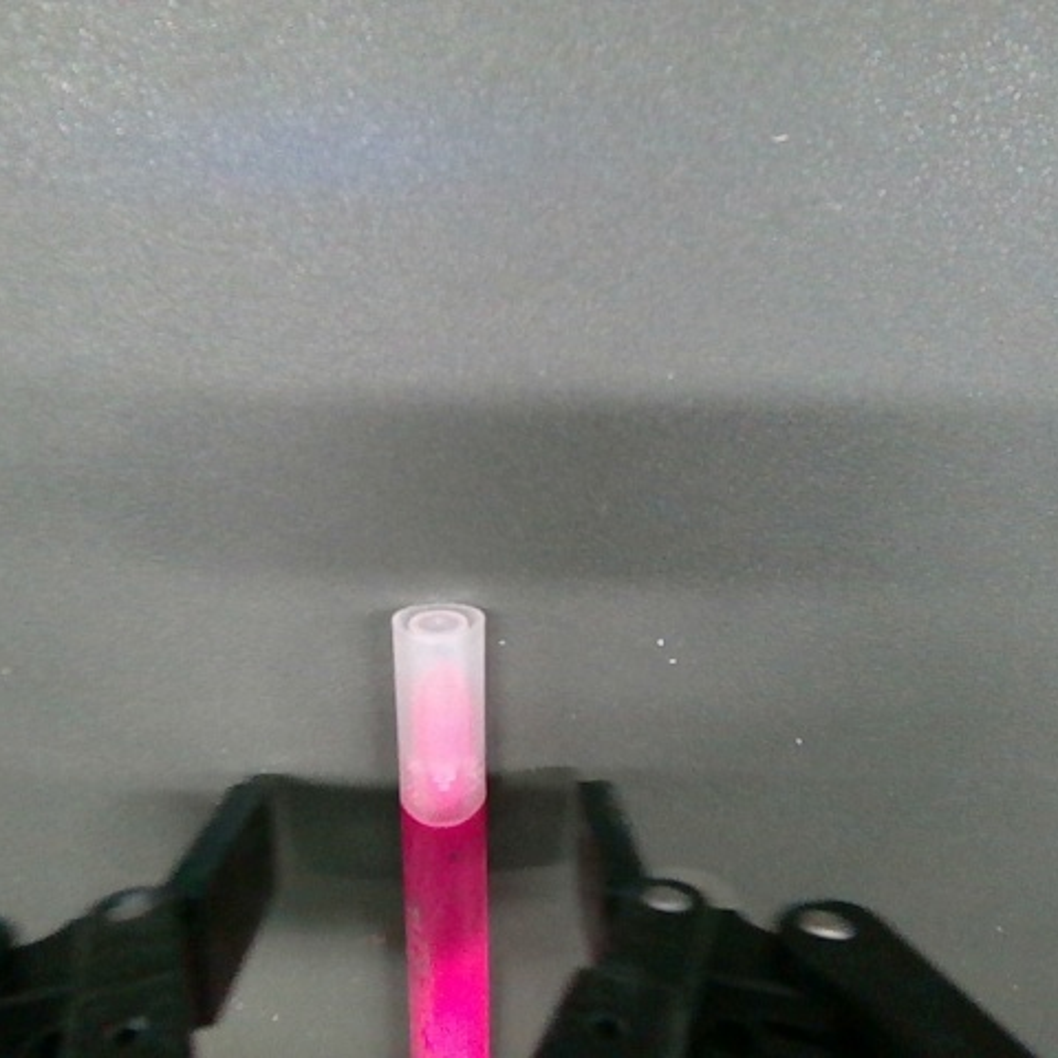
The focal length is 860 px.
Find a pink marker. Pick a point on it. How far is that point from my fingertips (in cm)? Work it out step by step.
Where the fingertips would meet: at (424, 861), depth ~ 16.4 cm
Pink marker: at (439, 640), depth ~ 14.2 cm
Ahead = object depth - fingertip depth = 14.2 - 16.4 = -2.2 cm
Right of the fingertips ~ 0.4 cm
Down from the fingertips ~ -4.5 cm
Distance = sqrt(ahead**2 + right**2 + down**2) = sqrt((-2.2)**2 + 0.4**2 + (-4.5)**2) = 5.0 cm
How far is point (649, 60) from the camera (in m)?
0.122
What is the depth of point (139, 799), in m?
0.159
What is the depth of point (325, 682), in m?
0.152
